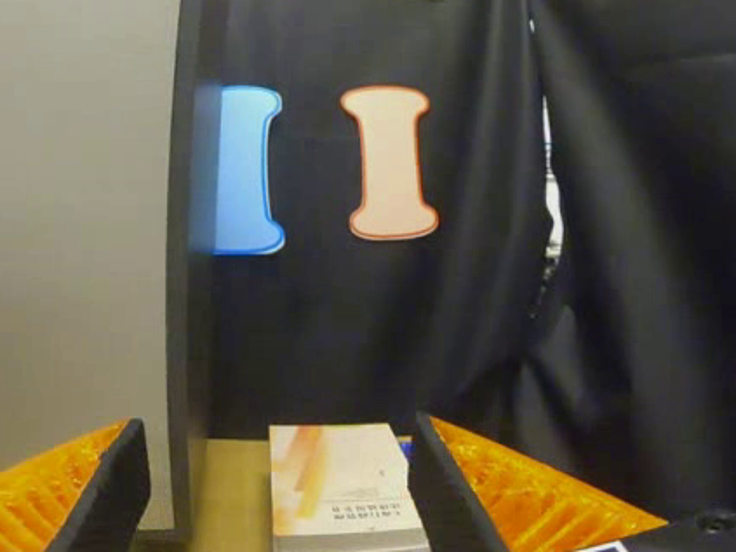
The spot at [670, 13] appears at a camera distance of 0.672 metres.
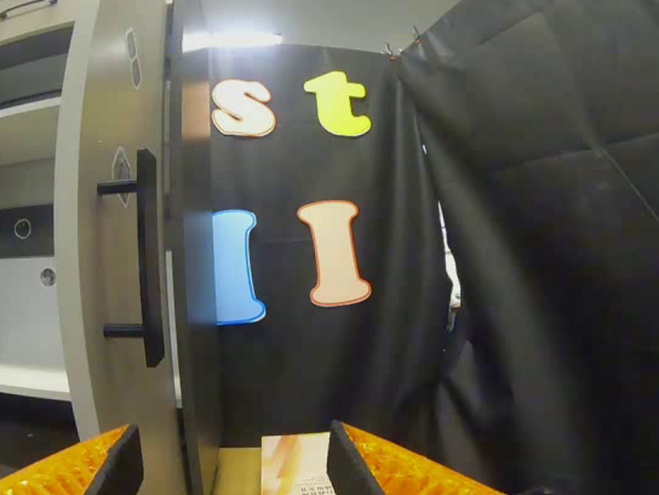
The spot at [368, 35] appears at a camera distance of 1.275 metres.
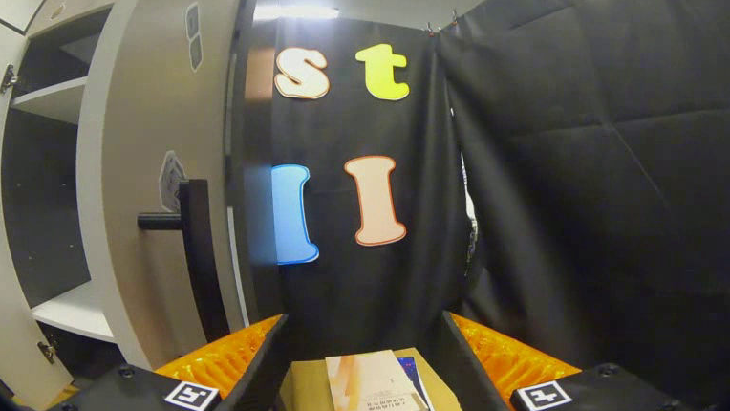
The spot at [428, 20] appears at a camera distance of 1.132 metres.
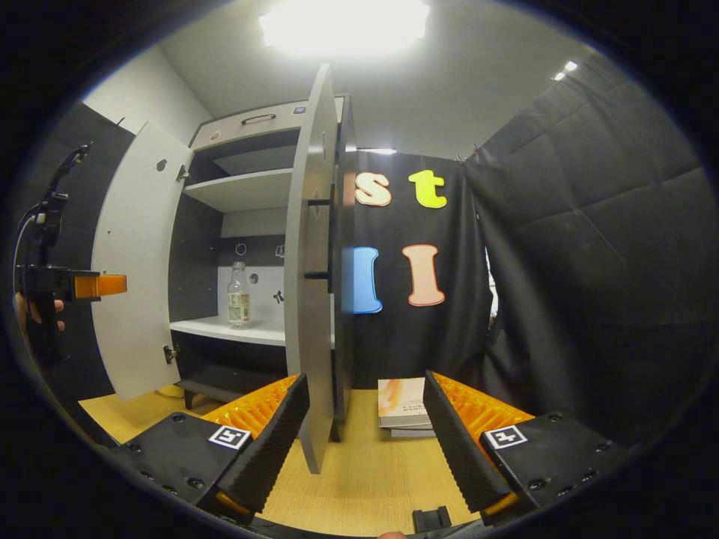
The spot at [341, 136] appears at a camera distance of 0.499 metres.
